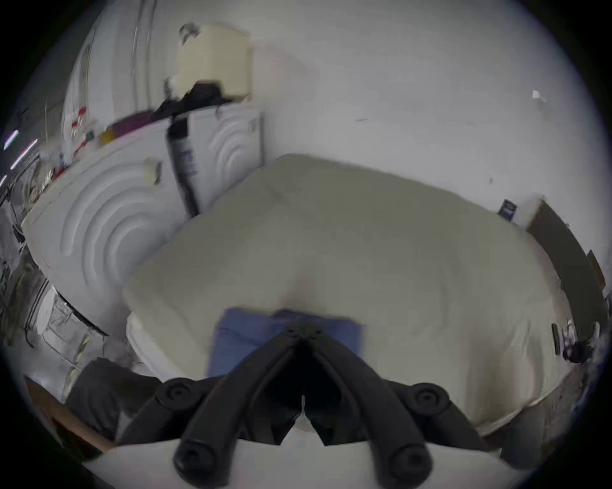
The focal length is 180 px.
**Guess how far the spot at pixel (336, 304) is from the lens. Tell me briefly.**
From the lens, the spot at pixel (336, 304) is about 35.6 centimetres away.

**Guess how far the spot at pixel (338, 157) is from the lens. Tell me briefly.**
From the lens, the spot at pixel (338, 157) is about 105.8 centimetres away.

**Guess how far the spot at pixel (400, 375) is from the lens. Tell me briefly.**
From the lens, the spot at pixel (400, 375) is about 24.0 centimetres away.

